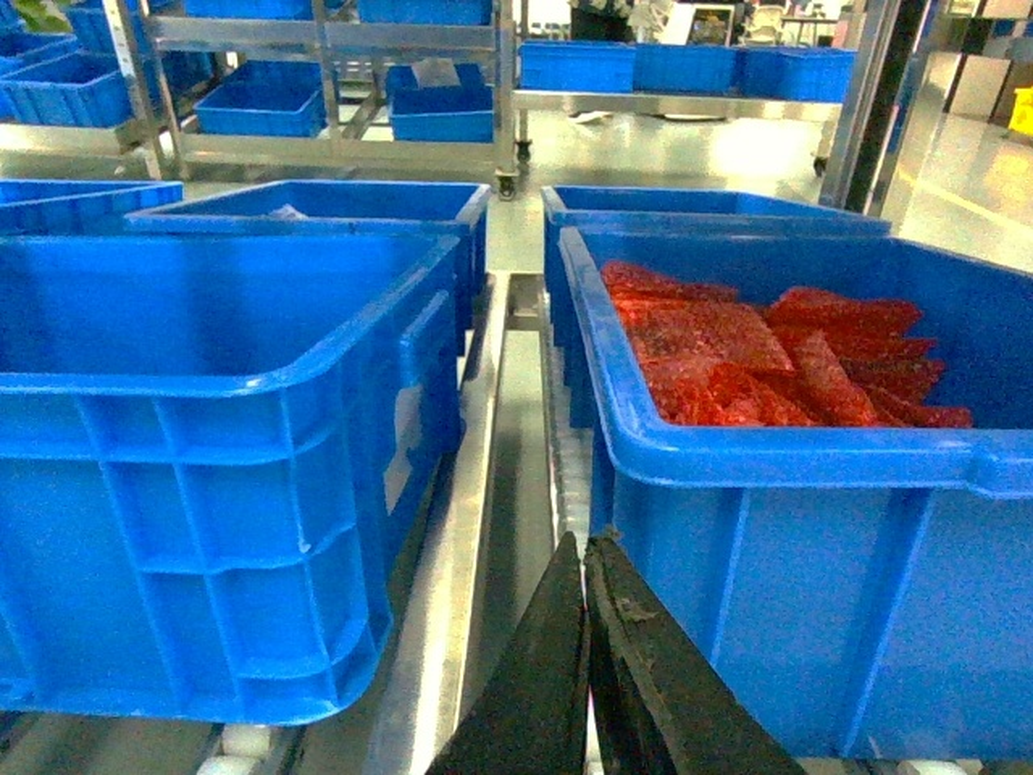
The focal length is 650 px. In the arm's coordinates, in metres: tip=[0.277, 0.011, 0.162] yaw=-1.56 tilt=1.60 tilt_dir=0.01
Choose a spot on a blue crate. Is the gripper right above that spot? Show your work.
Blue crate: at (231, 410)
Going straight down, the gripper lands: below the image
Offset right in the image ≈ -0.114 m
Offset up in the image ≈ 0.115 m
Image right, in the arm's axes = (cos(yaw), sin(yaw)) = (cos(-1.56), sin(-1.56)) = (0.011, -1.000)
Image up, in the arm's axes = (-sin(yaw), cos(yaw)) = (1.000, 0.011)
Move = offset right × image right + offset up × image up = -0.114 × (0.011, -1.000) + 0.115 × (1.000, 0.011) = (0.114, 0.115) m
New position = tip + move = (0.277, 0.011) + (0.114, 0.115) = (0.391, 0.126) m
Distance to move = √(0.114² + 0.115²) = 0.162 m
Lined up (within 0.02 m)? 0.162 ≥ 0.02, so no
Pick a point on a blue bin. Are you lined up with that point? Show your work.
Blue bin: at (841, 565)
Going straight down, the gripper lands: below the image
Offset right in the image ≈ 0.108 m
Offset up in the image ≈ 0.107 m
Image right, in the arm's axes = (cos(yaw), sin(yaw)) = (cos(-1.56), sin(-1.56)) = (0.011, -1.000)
Image up, in the arm's axes = (-sin(yaw), cos(yaw)) = (1.000, 0.011)
Move = offset right × image right + offset up × image up = 0.108 × (0.011, -1.000) + 0.107 × (1.000, 0.011) = (0.108, -0.107) m
New position = tip + move = (0.277, 0.011) + (0.108, -0.107) = (0.385, -0.096) m
Distance to move = √(0.108² + (-0.107)²) = 0.152 m
Lined up (within 0.02 m)? 0.152 ≥ 0.02, so no
